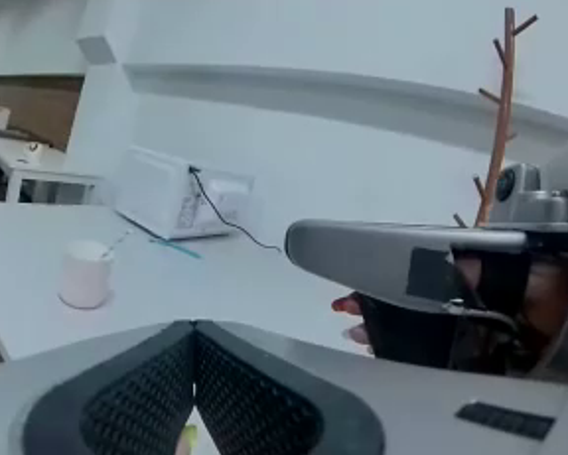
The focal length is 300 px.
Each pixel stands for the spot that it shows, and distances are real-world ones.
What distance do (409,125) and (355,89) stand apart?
26.3 centimetres

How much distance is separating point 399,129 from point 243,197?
2.209 feet

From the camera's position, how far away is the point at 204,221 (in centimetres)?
94.5

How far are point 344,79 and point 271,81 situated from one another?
35.9cm

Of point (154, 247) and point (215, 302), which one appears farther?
point (154, 247)

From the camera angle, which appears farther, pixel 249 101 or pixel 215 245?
pixel 249 101

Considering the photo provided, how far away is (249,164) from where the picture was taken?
139.2 centimetres

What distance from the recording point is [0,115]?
5.801ft

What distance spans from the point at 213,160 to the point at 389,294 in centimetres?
143.7

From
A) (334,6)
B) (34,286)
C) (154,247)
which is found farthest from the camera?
(334,6)

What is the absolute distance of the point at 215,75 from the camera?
142.8 cm

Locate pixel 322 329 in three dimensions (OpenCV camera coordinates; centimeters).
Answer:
(8.9, 22.5, 67.7)

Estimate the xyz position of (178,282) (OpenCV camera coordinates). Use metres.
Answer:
(-0.227, 0.128, 0.635)

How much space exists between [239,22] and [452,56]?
0.94m

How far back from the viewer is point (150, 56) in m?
1.43

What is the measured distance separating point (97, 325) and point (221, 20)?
1486mm

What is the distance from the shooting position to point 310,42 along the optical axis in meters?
1.13

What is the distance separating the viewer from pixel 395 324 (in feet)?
0.52

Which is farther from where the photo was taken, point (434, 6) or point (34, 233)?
point (434, 6)

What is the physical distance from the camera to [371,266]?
124mm

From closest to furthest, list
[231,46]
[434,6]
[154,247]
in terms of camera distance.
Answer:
[154,247]
[434,6]
[231,46]

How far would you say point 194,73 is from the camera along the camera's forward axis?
1.46 meters

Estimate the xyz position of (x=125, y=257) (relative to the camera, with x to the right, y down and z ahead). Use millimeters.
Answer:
(-369, 81, 642)
